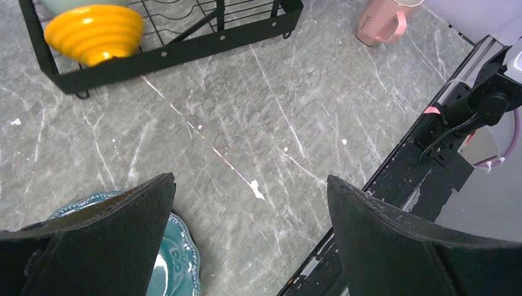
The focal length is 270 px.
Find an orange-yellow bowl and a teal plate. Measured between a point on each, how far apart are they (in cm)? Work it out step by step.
Orange-yellow bowl: at (95, 33), depth ≈ 33.3 cm
Teal plate: at (175, 279), depth ≈ 31.4 cm
Difference in the image plane ≈ 31.9 cm
Depth difference = 33.3 − 31.4 = 1.9 cm
Distance = √(difference in the image plane² + depth difference²) = √(31.9² + 1.9²) = 32.0 cm
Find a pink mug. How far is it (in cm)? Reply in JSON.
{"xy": [383, 24], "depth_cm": 47.9}
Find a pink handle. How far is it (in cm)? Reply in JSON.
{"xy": [392, 39], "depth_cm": 46.9}
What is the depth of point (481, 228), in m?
0.44
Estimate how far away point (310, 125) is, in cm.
45.8
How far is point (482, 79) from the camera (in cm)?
40.5
